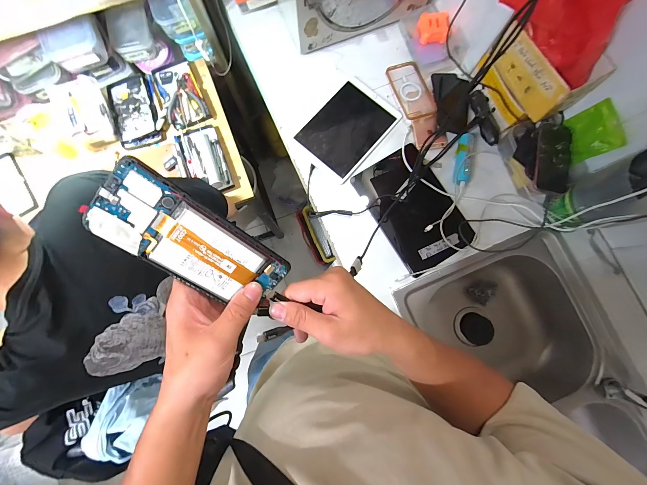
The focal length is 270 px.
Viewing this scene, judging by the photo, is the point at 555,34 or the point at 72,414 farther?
the point at 72,414

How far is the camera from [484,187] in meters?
0.65

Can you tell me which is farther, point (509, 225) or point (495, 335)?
point (495, 335)

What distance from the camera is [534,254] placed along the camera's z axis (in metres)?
0.65

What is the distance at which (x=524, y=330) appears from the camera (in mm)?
701

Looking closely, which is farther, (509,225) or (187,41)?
(187,41)

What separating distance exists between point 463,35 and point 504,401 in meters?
0.72

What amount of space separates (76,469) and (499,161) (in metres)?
1.13

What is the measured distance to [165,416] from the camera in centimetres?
24.3

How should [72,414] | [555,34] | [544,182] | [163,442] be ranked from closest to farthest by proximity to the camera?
[163,442] → [555,34] → [72,414] → [544,182]

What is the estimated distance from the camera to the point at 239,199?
0.73 metres

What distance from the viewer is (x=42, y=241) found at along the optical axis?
41.1 cm

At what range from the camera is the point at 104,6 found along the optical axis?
59.6cm

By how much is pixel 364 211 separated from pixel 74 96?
0.77m

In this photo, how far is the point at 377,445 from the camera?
243 mm

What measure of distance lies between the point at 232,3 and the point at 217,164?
0.40 meters

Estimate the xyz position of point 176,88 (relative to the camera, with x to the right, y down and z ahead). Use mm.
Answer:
(-400, -419, 745)

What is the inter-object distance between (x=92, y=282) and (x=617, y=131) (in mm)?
907

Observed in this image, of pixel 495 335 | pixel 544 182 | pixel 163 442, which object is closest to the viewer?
pixel 163 442

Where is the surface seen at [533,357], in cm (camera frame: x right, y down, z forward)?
(52.4, 28.8, 68.3)

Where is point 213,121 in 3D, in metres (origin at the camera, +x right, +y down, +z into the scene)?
(-0.301, -0.332, 0.750)

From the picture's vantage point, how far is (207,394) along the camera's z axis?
0.25 metres

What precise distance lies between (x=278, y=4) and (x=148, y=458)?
90.4 cm
